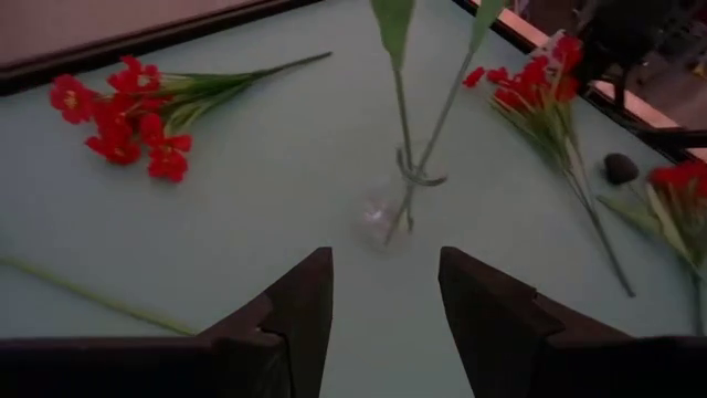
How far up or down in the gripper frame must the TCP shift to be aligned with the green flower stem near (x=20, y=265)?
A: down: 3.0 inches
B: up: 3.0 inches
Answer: A
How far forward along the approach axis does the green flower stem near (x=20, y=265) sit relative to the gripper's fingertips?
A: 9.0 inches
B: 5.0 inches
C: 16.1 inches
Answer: B
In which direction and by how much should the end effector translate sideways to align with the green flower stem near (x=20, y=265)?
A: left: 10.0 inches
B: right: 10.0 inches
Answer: A
